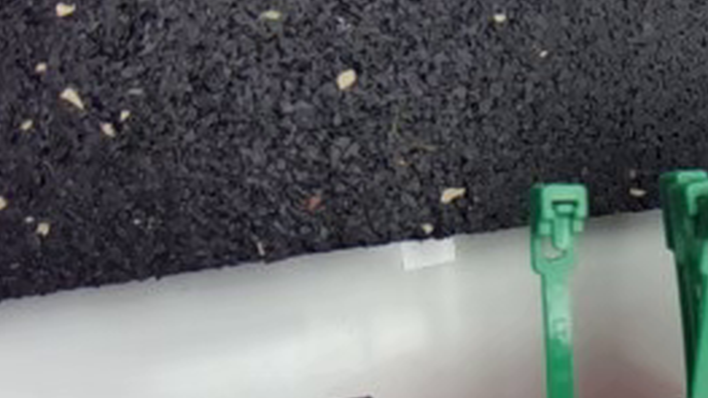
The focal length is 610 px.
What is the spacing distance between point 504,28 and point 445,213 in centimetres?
5.0

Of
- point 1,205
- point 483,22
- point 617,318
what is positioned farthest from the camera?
point 617,318

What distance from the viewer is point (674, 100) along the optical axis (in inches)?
6.39

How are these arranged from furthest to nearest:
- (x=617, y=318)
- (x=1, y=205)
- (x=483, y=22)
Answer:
1. (x=617, y=318)
2. (x=483, y=22)
3. (x=1, y=205)

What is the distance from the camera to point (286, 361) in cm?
15.4

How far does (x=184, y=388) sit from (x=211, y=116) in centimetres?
6.7

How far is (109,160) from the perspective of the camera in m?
0.13

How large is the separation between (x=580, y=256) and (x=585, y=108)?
0.04 metres

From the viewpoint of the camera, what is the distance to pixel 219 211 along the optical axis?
0.449 feet

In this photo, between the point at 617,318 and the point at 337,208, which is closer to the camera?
the point at 337,208

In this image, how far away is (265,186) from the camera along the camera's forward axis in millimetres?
139

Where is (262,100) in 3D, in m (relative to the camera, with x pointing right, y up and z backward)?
(-0.021, 0.022, -0.138)

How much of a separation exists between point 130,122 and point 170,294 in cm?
4.3

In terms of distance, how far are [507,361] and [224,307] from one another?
81 millimetres

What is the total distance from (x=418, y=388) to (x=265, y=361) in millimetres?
43

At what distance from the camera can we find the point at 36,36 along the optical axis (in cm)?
12.6

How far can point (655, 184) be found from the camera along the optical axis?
0.16 m

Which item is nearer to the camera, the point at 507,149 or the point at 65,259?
the point at 65,259

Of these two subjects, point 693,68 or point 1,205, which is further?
point 693,68

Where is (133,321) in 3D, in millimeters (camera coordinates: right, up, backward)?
(-56, -28, -144)

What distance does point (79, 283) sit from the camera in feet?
0.43

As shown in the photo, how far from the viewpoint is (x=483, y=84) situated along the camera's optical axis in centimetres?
14.9

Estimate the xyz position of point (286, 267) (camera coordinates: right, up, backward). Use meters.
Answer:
(-0.017, -0.017, -0.153)
